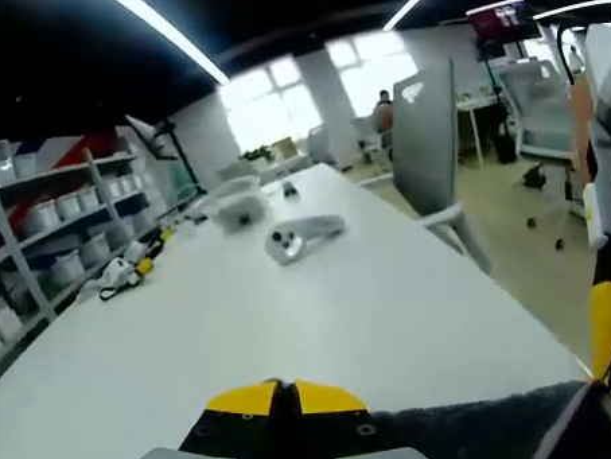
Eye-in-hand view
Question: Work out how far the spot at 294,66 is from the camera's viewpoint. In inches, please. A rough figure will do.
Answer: 196in

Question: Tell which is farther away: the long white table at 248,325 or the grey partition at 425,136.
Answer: the grey partition

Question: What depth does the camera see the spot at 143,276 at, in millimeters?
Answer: 734mm

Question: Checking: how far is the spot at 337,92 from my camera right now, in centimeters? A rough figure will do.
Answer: 517cm

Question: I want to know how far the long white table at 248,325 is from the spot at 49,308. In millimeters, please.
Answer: 2252mm

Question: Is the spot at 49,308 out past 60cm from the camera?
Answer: yes

